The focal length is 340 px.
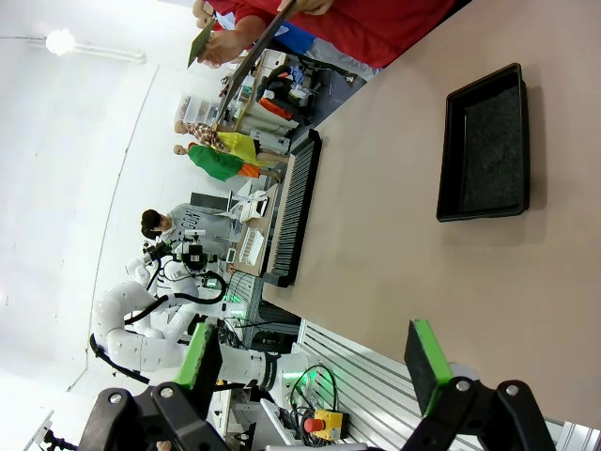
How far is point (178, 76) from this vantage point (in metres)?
5.288

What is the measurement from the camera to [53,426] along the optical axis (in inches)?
100.87

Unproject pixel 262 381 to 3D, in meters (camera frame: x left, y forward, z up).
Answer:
(0.126, 1.002, -0.472)

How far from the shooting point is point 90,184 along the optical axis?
464.6 centimetres

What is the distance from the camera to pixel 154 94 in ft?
16.764

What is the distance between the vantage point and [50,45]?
2.568 m

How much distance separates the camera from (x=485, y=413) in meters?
0.095

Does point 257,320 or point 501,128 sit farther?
point 257,320

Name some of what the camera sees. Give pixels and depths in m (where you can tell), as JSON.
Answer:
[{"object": "tray", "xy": [488, 141], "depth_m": 0.376}, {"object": "PCB", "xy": [202, 41]}]

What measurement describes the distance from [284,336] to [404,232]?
6.690 feet

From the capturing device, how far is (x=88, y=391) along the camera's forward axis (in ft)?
12.362

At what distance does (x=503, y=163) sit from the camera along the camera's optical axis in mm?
346

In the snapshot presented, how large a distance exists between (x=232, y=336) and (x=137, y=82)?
16.101ft

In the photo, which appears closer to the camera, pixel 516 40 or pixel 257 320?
pixel 516 40

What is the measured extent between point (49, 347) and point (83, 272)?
56.26 inches

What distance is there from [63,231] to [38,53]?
3259 millimetres

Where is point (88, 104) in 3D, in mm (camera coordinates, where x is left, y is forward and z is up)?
(3544, 4548, 2137)

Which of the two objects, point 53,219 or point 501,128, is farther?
point 53,219
